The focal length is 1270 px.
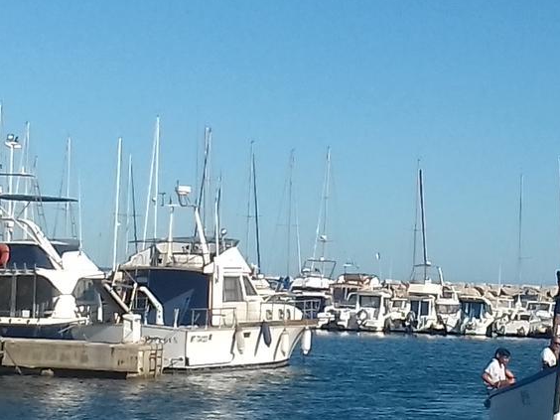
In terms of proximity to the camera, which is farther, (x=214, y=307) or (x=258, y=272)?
(x=258, y=272)

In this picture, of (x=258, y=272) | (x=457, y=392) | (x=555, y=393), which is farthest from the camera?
(x=258, y=272)

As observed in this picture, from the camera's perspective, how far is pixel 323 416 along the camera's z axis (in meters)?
35.7

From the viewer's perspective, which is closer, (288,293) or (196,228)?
(196,228)

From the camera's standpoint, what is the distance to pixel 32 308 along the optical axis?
47.4 metres

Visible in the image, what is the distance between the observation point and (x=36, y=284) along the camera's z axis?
47.5m

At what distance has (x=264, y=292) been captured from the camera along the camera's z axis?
186 feet

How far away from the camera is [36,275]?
4723 centimetres

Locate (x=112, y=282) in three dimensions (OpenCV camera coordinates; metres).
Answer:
(-6.42, 2.78, 49.22)

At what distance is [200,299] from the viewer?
48.9 metres

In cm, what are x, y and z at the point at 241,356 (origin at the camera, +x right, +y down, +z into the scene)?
(-146, 561, 4870)

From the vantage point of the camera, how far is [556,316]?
2580 centimetres

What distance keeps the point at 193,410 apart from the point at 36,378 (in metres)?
9.54

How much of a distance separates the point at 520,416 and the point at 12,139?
31175mm

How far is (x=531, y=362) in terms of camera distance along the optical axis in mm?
65735

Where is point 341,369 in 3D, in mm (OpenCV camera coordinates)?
(2653, 6947, 55278)

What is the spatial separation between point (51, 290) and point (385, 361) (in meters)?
20.4

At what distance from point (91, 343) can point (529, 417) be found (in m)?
22.3

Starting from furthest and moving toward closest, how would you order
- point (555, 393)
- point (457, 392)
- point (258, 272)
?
point (258, 272) > point (457, 392) > point (555, 393)

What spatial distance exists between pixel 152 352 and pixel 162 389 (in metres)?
3.36

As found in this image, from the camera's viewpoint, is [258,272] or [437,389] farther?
[258,272]

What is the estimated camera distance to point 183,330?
46503mm

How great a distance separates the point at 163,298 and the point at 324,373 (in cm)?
752
